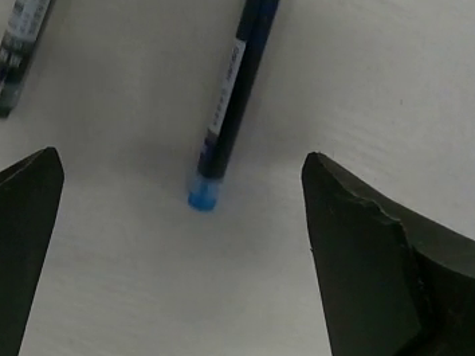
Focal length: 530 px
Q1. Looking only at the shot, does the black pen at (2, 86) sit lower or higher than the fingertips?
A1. In the shot, the black pen at (2, 86) appears higher than the fingertips.

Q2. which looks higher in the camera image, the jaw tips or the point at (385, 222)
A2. In the camera image, the jaw tips appear higher than the point at (385, 222).

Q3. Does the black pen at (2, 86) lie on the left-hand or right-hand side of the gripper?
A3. Left for the black pen at (2, 86).

